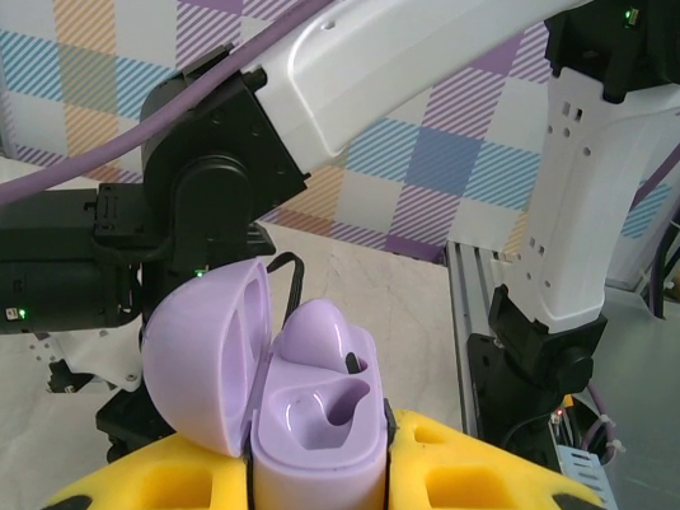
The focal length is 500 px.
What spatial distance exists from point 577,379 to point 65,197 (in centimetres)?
40.2

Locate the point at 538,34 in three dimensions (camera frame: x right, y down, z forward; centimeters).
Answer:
(24.1, -26.8, 61.4)

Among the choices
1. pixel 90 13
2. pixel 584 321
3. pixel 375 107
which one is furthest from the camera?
pixel 90 13

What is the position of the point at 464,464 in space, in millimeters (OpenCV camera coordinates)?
(17, 29, 70)

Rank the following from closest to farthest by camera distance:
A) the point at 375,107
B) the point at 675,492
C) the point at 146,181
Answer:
the point at 146,181, the point at 375,107, the point at 675,492

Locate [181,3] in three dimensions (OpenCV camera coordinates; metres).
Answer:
(-0.209, -0.332, 0.642)

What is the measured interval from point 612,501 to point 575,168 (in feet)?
1.026

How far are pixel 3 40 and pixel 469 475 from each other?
0.872 m

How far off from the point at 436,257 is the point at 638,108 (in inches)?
20.38

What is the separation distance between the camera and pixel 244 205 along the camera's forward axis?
0.211 meters

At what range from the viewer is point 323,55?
20.7 cm

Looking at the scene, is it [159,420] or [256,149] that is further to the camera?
[159,420]

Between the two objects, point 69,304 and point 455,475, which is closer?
point 455,475

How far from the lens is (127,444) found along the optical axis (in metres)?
0.283

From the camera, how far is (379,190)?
0.748 m

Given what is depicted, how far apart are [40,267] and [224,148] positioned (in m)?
0.104

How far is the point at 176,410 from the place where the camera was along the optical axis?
0.067m

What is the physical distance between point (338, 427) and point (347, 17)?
0.182 metres

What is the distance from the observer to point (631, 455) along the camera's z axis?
49.6cm

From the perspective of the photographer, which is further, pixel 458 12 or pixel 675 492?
pixel 675 492

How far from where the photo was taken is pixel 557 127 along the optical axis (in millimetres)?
326

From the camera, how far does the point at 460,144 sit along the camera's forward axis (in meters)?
0.698

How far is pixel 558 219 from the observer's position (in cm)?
34.9
